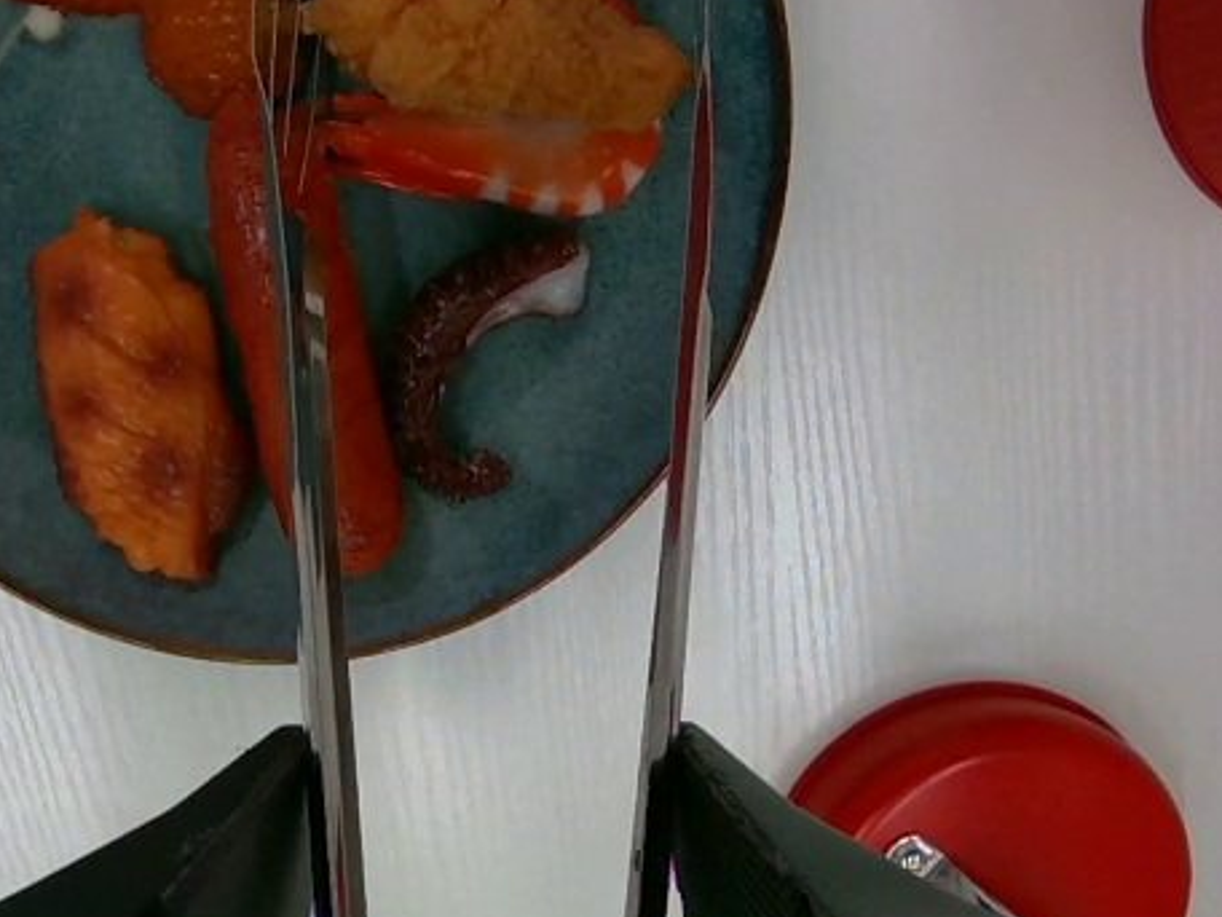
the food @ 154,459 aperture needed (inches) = 1.4
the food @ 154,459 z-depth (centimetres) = 21.5
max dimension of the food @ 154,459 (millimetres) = 75
